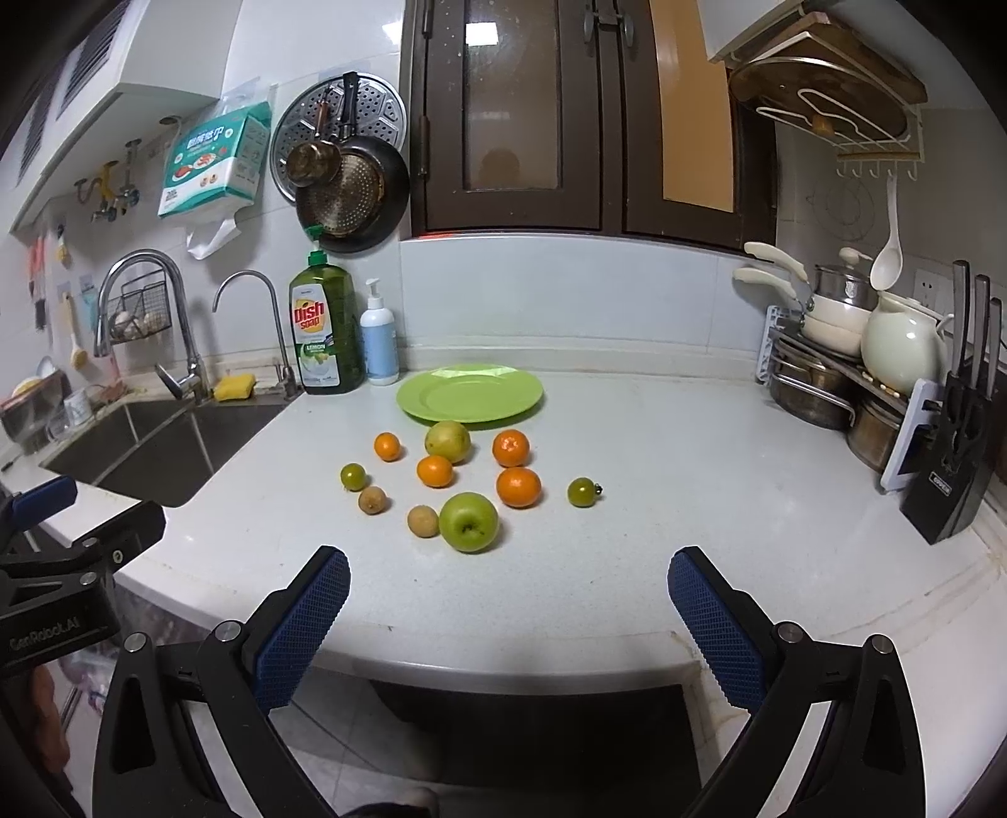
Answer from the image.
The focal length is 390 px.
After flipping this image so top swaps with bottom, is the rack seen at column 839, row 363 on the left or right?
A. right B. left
A
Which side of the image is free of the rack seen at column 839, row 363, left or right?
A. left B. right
A
